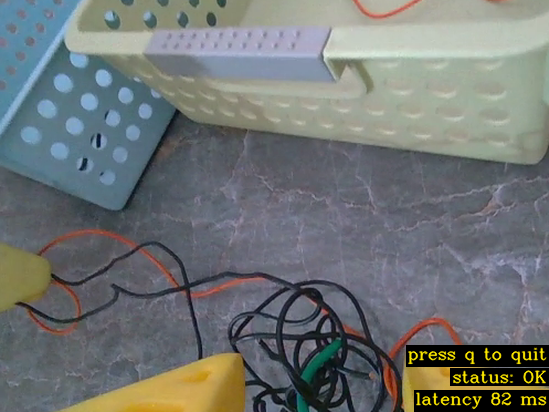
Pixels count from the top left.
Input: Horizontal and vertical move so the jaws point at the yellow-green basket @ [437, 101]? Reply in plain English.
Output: About 0.039 m to the right and 0.042 m up.
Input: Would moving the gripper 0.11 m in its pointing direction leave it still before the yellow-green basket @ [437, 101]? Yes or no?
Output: No.
